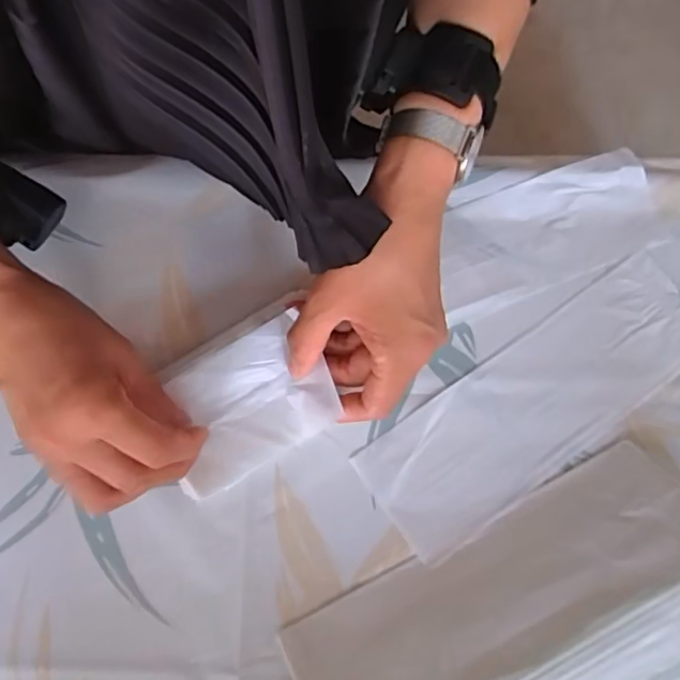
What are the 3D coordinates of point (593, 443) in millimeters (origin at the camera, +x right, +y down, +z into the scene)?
(160, 68, 415)

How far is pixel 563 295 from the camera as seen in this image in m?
0.441

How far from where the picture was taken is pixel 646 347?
0.440 meters

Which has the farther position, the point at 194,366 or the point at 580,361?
the point at 580,361

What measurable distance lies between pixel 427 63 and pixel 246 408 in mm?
220

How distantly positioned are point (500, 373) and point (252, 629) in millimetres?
226

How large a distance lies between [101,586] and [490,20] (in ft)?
1.261

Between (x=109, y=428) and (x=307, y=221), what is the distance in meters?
0.144

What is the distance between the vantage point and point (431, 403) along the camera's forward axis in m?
0.410

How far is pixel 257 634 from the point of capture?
1.172 ft

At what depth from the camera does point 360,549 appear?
380 mm

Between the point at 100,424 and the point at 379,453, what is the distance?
0.182 metres

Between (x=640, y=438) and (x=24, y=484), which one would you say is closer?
(x=24, y=484)

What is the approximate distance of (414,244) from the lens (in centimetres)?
32.8

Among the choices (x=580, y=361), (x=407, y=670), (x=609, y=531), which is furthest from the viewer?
(x=580, y=361)

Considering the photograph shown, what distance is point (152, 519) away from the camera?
366 millimetres

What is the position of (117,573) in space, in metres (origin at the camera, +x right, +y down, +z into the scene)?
(-0.138, 0.144, 0.358)

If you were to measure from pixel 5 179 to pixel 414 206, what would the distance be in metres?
0.228

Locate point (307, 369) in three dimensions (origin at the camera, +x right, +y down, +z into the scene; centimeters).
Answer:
(-2.2, 1.9, 37.1)

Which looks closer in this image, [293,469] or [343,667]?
[343,667]

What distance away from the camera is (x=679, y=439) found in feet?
1.372

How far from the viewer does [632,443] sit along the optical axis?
41.1cm

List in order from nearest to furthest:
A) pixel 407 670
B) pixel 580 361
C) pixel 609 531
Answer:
pixel 407 670
pixel 609 531
pixel 580 361
